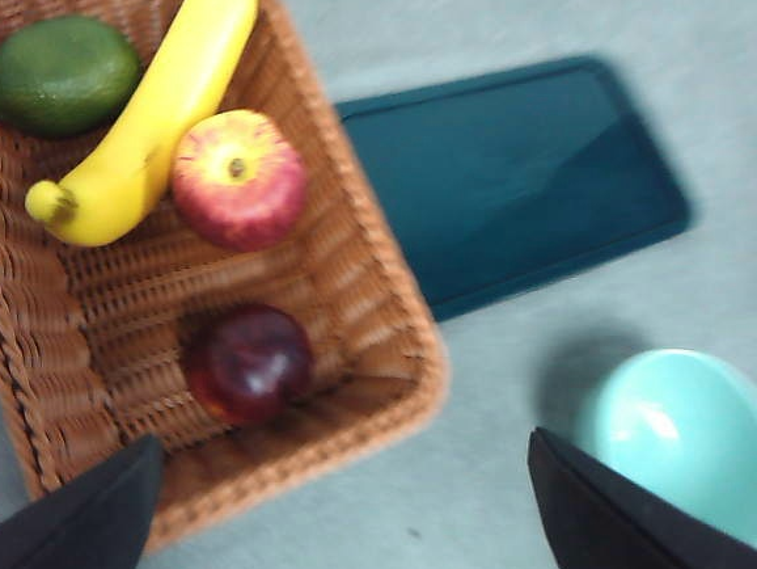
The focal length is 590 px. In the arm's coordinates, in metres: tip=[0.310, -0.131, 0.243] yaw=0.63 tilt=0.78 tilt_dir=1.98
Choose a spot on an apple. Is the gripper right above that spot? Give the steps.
Apple: pixel (239, 181)
Where the gripper would land: (263, 514)
Error right in the image: about -0.028 m
Error up in the image: about 0.150 m
Image right, in the arm's axes = (cos(yaw), sin(yaw)) = (cos(0.63), sin(0.63)) = (0.808, 0.589)
Image up, in the arm's axes = (-sin(yaw), cos(yaw)) = (-0.589, 0.808)
Move = error right * image right + error up * image up = -0.028 * (0.808, 0.589) + 0.150 * (-0.589, 0.808) = (-0.111, 0.105) m
Target = tip + move = (0.310, -0.131) + (-0.111, 0.105) = (0.199, -0.026) m
Distance to move = sqrt((-0.111)^2 + 0.105^2) = 0.153 m
Lined up (within 0.02 m)? 0.153 >= 0.02, so no
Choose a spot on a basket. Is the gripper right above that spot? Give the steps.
Basket: pixel (369, 298)
Where the gripper would land: (263, 514)
Error right in the image: about 0.047 m
Error up in the image: about 0.108 m
Image right, in the arm's axes = (cos(yaw), sin(yaw)) = (cos(0.63), sin(0.63)) = (0.808, 0.589)
Image up, in the arm's axes = (-sin(yaw), cos(yaw)) = (-0.589, 0.808)
Move = error right * image right + error up * image up = 0.047 * (0.808, 0.589) + 0.108 * (-0.589, 0.808) = (-0.026, 0.115) m
Target = tip + move = (0.310, -0.131) + (-0.026, 0.115) = (0.284, -0.016) m
Distance to move = sqrt((-0.026)^2 + 0.115^2) = 0.118 m
Lined up (within 0.02 m)? 0.118 >= 0.02, so no
